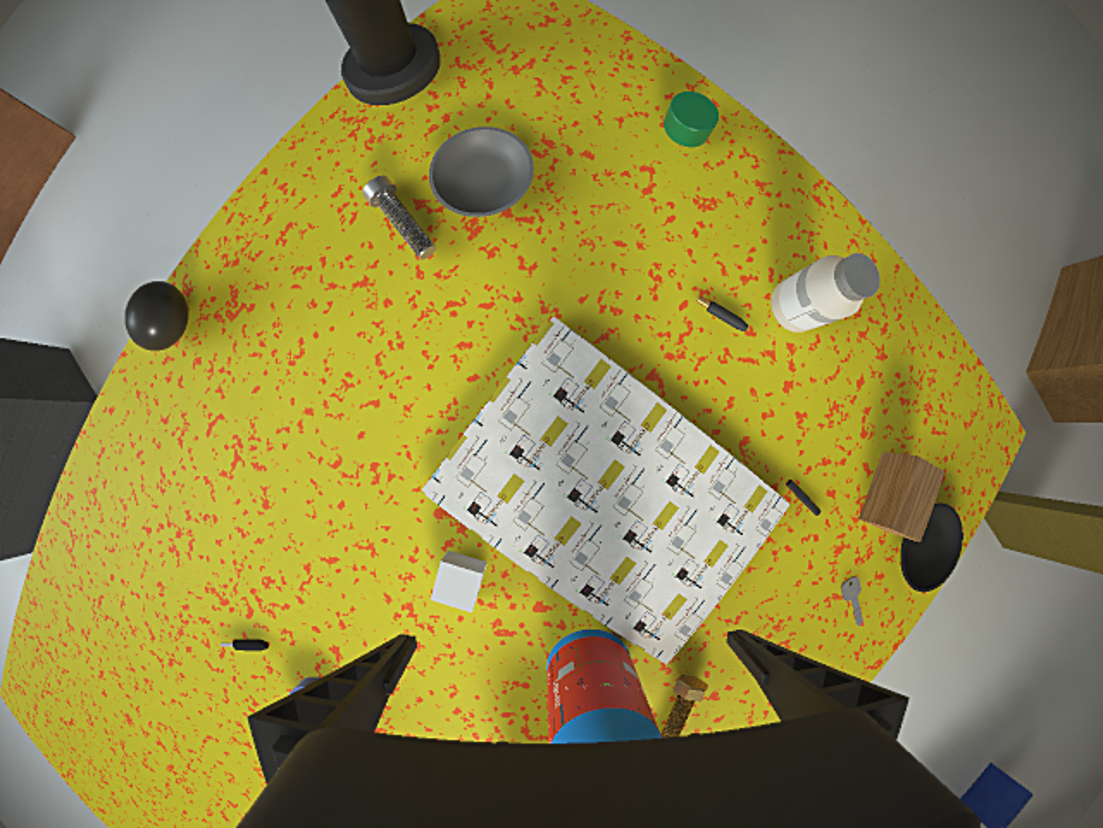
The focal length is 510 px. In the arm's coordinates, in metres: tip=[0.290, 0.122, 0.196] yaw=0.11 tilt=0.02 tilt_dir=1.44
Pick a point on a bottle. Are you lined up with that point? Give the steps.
Bottle: at (595, 692)
Going straight down, the gripper lands at: (555, 521)
Gap right in the picture ~ 0.022 m
Gap up in the picture ~ -0.091 m
Picture right, in the arm's axes = (cos(yaw), sin(yaw)) = (cos(0.11), sin(0.11)) = (0.994, 0.110)
Picture up, in the arm's axes = (-sin(yaw), cos(yaw)) = (-0.110, 0.994)
Move = gap right * picture right + gap up * picture up = 0.022 * (0.994, 0.110) + (-0.091) * (-0.110, 0.994) = (0.032, -0.088) m
New position = tip + move = (0.290, 0.122) + (0.032, -0.088) = (0.322, 0.034) m
Length of the move = sqrt(0.032**2 + (-0.088)**2) = 0.094 m
Lined up (within 0.02 m)? 0.094 >= 0.02, so no
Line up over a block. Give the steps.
Block: at (459, 580)
Going straight down, the gripper lands at: (555, 521)
Gap right in the picture ~ -0.068 m
Gap up in the picture ~ -0.040 m
Picture right, in the arm's axes = (cos(yaw), sin(yaw)) = (cos(0.11), sin(0.11)) = (0.994, 0.110)
Picture up, in the arm's axes = (-sin(yaw), cos(yaw)) = (-0.110, 0.994)
Move = gap right * picture right + gap up * picture up = -0.068 * (0.994, 0.110) + (-0.040) * (-0.110, 0.994) = (-0.063, -0.047) m
New position = tip + move = (0.290, 0.122) + (-0.063, -0.047) = (0.227, 0.075) m
Length of the move = sqrt((-0.063)**2 + (-0.047)**2) = 0.079 m
Lined up to begin with (within 0.02 m)? 0.079 >= 0.02, so no
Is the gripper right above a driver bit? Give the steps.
Driver bit: at (802, 497)
Going straight down, the gripper lands at: (555, 521)
Gap right in the picture ~ 0.198 m
Gap up in the picture ~ 0.009 m
Picture right, in the arm's axes = (cos(yaw), sin(yaw)) = (cos(0.11), sin(0.11)) = (0.994, 0.110)
Picture up, in the arm's axes = (-sin(yaw), cos(yaw)) = (-0.110, 0.994)
Move = gap right * picture right + gap up * picture up = 0.198 * (0.994, 0.110) + 0.009 * (-0.110, 0.994) = (0.196, 0.031) m
New position = tip + move = (0.290, 0.122) + (0.196, 0.031) = (0.486, 0.153) m
Length of the move = sqrt(0.196**2 + 0.031**2) = 0.198 m
Lined up (within 0.02 m)? 0.198 >= 0.02, so no
